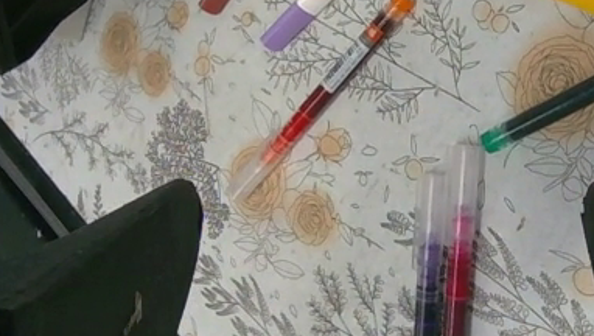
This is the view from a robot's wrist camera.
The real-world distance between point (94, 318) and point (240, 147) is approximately 27.4cm.
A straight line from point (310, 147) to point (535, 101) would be 12.1cm long.
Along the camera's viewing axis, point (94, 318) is 10.4cm out.
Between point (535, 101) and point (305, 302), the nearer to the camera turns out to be point (535, 101).
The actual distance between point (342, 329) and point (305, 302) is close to 2.5cm.
